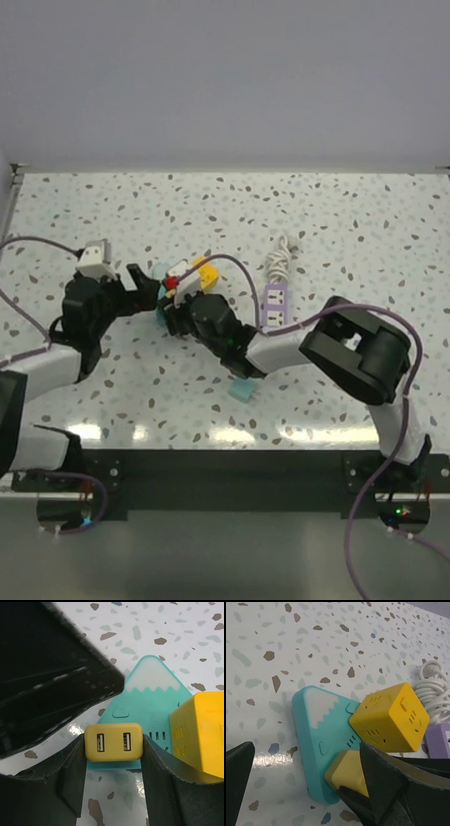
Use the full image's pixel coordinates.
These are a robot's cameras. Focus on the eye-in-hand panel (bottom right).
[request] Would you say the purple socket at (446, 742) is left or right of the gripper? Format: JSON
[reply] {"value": "right"}
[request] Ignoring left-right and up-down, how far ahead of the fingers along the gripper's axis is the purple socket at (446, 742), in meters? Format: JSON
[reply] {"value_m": 0.080}
